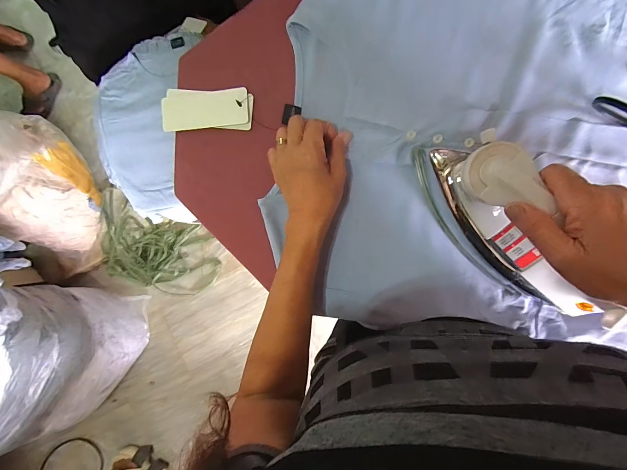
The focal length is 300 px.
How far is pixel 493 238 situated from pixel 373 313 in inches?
6.42

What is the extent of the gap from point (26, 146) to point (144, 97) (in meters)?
0.682

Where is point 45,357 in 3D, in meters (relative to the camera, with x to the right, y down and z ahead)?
(-0.816, 0.373, 0.905)

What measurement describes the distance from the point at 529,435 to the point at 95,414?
1.630 meters

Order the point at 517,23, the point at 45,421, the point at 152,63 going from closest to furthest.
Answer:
the point at 517,23 < the point at 152,63 < the point at 45,421

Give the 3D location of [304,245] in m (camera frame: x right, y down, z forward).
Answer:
(-0.010, 0.012, 0.331)

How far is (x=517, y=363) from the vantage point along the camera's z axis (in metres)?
0.180

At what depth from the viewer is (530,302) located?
1.166 feet

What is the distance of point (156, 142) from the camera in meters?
0.626

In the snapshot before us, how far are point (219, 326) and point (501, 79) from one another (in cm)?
131.4

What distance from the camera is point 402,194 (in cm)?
36.5

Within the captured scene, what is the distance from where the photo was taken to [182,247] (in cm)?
127.2

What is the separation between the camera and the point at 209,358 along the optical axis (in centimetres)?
130.5

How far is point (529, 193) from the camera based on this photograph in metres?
0.241

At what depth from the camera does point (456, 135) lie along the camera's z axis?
0.351m

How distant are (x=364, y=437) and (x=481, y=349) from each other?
0.101 meters

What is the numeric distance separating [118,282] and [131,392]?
48.7 centimetres

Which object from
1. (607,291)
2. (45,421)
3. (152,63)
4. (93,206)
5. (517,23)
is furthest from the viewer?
(93,206)

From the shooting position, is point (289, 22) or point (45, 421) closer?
point (289, 22)

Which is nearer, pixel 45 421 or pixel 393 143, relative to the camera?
pixel 393 143

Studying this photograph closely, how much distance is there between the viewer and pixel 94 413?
4.056ft

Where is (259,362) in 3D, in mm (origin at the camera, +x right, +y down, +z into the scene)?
(-58, 137, 319)
